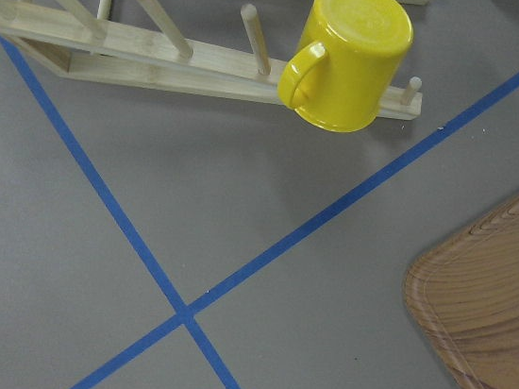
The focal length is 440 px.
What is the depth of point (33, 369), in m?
0.37
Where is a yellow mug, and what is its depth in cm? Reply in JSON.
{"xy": [356, 38], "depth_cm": 25.8}
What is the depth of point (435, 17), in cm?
37.4
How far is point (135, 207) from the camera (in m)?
0.37
